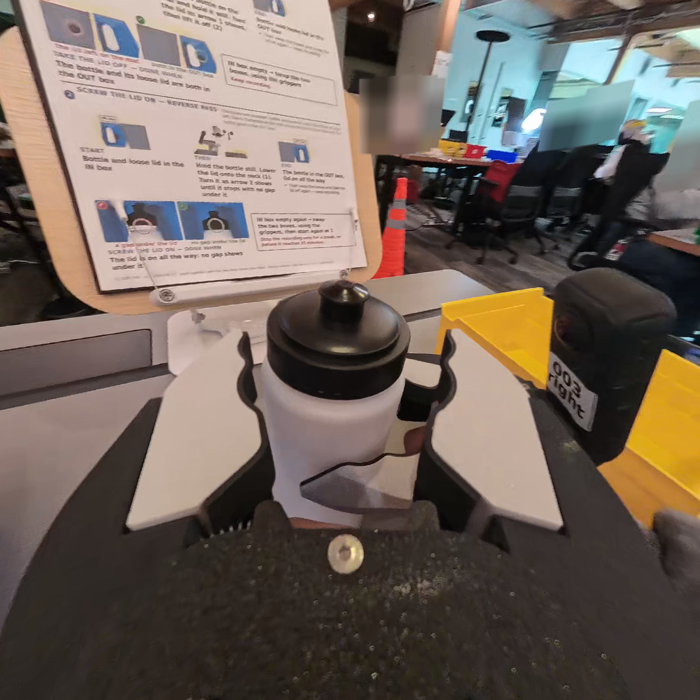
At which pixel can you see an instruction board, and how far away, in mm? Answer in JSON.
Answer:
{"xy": [197, 151], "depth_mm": 290}

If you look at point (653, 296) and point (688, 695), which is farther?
point (653, 296)

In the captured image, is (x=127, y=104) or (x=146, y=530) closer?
(x=146, y=530)

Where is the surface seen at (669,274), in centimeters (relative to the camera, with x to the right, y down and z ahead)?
(157.2, -37.1, 144.6)

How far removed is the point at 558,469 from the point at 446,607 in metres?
0.042

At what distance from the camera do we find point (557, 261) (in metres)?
3.091

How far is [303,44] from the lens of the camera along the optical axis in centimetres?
33.1

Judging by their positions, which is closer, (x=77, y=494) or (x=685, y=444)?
(x=77, y=494)

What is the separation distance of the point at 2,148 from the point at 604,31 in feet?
26.988

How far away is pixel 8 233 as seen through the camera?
2.150 m

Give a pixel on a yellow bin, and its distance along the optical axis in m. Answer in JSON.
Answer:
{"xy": [511, 333], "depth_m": 0.492}

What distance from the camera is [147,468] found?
6.7 cm

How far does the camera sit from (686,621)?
0.145 m

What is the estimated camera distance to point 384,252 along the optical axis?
6.531 ft

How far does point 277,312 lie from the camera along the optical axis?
0.132 m

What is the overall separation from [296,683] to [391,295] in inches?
24.04

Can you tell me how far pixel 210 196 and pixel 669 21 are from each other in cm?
850.1

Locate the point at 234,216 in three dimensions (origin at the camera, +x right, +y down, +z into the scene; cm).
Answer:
(-12.3, -14.2, 31.1)

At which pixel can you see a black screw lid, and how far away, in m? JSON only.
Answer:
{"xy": [333, 348], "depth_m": 0.112}

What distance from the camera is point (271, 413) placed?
141mm
